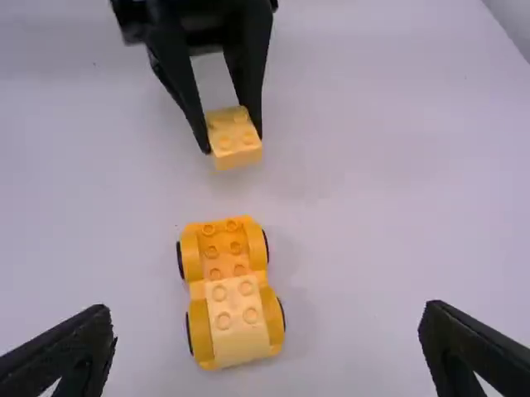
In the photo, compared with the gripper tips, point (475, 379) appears lower.
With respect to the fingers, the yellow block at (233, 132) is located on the left.
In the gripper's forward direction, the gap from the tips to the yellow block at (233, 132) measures 14.0 cm.
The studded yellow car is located 9.8 cm from the end effector's fingertips.
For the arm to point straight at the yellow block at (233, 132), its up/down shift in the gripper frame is 2.1 cm up.
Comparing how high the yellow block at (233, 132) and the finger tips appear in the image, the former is higher.
